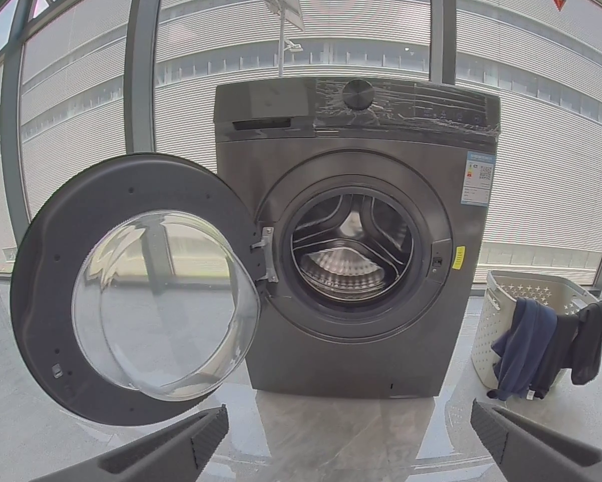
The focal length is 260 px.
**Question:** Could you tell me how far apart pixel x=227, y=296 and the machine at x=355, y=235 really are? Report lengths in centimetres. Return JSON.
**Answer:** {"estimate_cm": 50.3}

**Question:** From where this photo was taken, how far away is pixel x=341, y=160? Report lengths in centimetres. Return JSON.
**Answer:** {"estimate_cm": 51.5}

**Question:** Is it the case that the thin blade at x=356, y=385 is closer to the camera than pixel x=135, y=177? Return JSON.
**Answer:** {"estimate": null}

